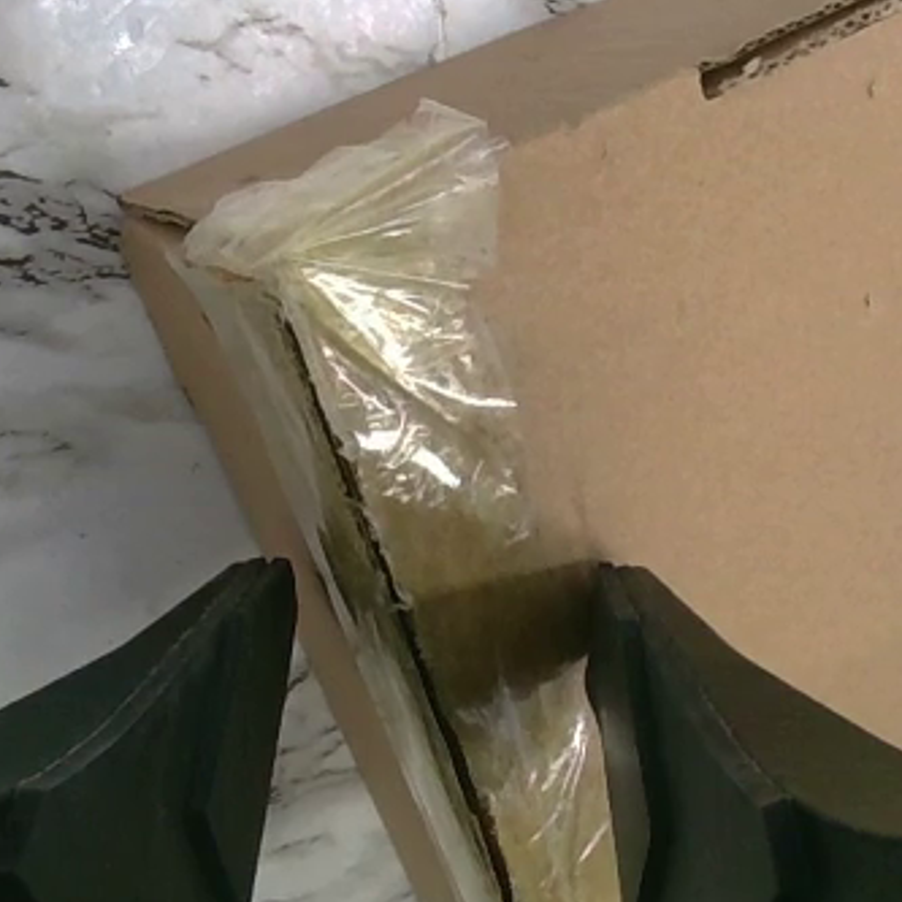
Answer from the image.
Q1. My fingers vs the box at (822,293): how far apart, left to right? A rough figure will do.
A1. Right by 6cm.

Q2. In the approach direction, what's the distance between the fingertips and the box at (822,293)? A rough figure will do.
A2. 4cm.

